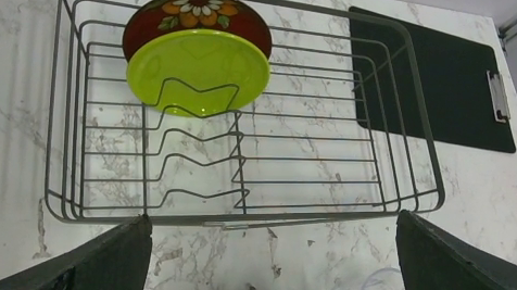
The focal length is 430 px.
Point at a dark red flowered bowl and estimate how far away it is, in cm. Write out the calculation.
Location: (183, 10)
Edge pixels: (126, 26), (265, 24)
Span in the image = √((265 - 126)² + (26 - 24)²) = 139 px
Actual span ≈ 13.7 cm
Depth = focal length · actual span / span in the image = 430 · 13.7 / 139 = 42.4 cm
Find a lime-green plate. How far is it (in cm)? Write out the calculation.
Location: (202, 73)
Edge pixels: (127, 73), (268, 73)
Span in the image = 268 - 127 = 141 px
Actual span ≈ 14.5 cm
Depth = focal length · actual span / span in the image = 430 · 14.5 / 141 = 44.2 cm
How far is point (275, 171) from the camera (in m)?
0.54
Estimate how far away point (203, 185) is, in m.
0.50
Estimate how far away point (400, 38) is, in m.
0.70
